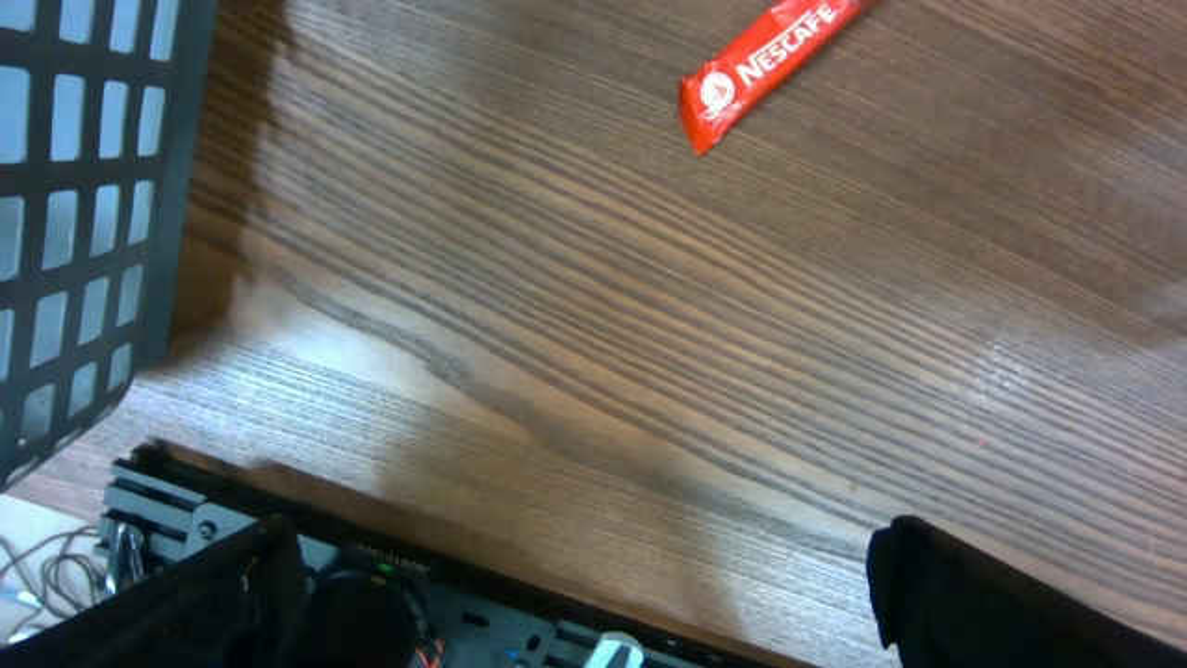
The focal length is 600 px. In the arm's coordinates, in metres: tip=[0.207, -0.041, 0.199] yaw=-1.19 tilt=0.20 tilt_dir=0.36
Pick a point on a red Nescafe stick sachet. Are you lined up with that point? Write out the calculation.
Red Nescafe stick sachet: pixel (765, 43)
Spot straight below the gripper: (592, 293)
Gap right in the picture ~ 0.075 m
Gap up in the picture ~ 0.115 m
Picture right, in the arm's axes = (cos(yaw), sin(yaw)) = (cos(-1.19), sin(-1.19)) = (0.372, -0.928)
Picture up, in the arm's axes = (-sin(yaw), cos(yaw)) = (0.928, 0.372)
Move = gap right * picture right + gap up * picture up = 0.075 * (0.372, -0.928) + 0.115 * (0.928, 0.372) = (0.135, -0.027) m
New position = tip + move = (0.207, -0.041) + (0.135, -0.027) = (0.342, -0.068) m
Length of the move = sqrt(0.135**2 + (-0.027)**2) = 0.138 m
Lined up (within 0.02 m)? 0.138 >= 0.02, so no
